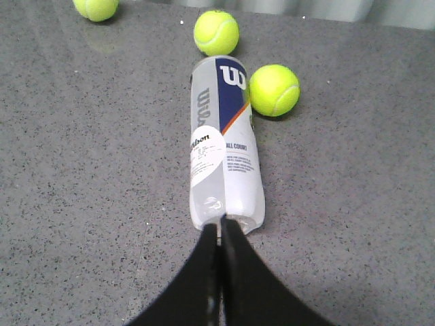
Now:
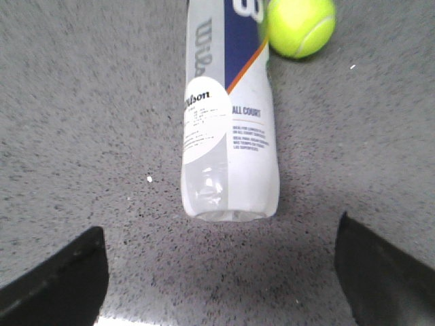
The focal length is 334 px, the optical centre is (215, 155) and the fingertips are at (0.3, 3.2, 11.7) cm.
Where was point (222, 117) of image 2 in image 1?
[219, 150]
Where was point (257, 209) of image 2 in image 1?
[248, 213]
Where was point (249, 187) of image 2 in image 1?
[240, 197]
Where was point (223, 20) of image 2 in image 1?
[217, 88]
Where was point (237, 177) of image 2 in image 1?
[231, 190]
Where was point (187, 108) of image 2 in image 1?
[192, 149]
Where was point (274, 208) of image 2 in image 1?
[261, 218]
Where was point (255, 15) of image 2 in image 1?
[240, 85]
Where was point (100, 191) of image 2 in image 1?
[124, 218]
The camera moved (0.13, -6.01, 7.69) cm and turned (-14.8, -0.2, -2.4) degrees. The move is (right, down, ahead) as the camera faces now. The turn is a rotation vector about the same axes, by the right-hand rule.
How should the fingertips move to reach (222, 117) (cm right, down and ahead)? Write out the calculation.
Match in image 1: (219, 150)
Lens distortion: small
Corrected for the turn = (219, 150) rotated by (14.8, 0.2, 2.4) degrees = (222, 62)
Parallax in y = 62 - 117 = -55 px
Pixels from centre = 62 - 155 = -93 px
Depth = (focal length * move down - pixels from centre * move ahead) / parallax = (334 * (-6.01) - (-93) * 7.69) / (-55) = (-2007.34 - (-715.17)) / (-55) = -1292.17 / (-55) = 23.5 cm
Right of the camera = (x - centre x) * depth / focal length = (222 - 215) * 23.5 / 334 = 0.5 cm
Down from the camera = (y - centre y) * depth / focal length = (117 - 155) * 23.5 / 334 = -2.7 cm
From the fingertips = (right, down, depth) - fingertips = (0.5, -2.7, 23.5) - (0.3, 3.2, 11.7) = (0.2, -5.9, 11.8) cm
Is that point where the fingertips would close? no
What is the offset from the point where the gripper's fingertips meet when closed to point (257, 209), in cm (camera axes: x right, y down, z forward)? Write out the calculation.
Match in image 1: (248, 213)
Lens distortion: small
Corrected for the turn = (248, 213) rotated by (14.8, 0.2, 2.4) degrees = (248, 127)
Parallax in y = 127 - 209 = -82 px
Pixels from centre = 127 - 155 = -28 px
Depth = (focal length * move down - pixels from centre * move ahead) / parallax = (334 * (-6.01) - (-28) * 7.69) / (-82) = (-2007.34 - (-215.32)) / (-82) = -1792.02 / (-82) = 21.9 cm
Right of the camera = (x - centre x) * depth / focal length = (257 - 215) * 21.9 / 334 = 2.8 cm
Down from the camera = (y - centre y) * depth / focal length = (209 - 155) * 21.9 / 334 = 3.5 cm
From the fingertips = (right, down, depth) - fingertips = (2.8, 3.5, 21.9) - (0.3, 3.2, 11.7) = (2.5, 0.3, 10.2) cm
Is that point where the fingertips would close? no
